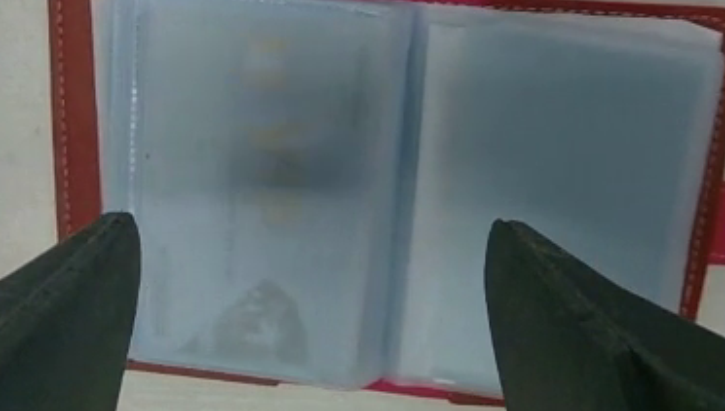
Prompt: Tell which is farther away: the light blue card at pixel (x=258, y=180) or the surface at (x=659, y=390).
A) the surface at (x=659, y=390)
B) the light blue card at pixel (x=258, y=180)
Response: B)

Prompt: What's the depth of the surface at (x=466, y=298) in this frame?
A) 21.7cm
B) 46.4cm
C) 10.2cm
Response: A)

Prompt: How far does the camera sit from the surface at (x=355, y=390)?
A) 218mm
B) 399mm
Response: A)

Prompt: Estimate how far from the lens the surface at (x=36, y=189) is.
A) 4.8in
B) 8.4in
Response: B)

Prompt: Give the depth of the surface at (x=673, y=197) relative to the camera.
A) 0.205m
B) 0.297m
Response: A)

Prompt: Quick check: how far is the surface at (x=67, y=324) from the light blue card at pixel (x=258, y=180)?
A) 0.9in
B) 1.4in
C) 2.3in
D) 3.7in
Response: D)

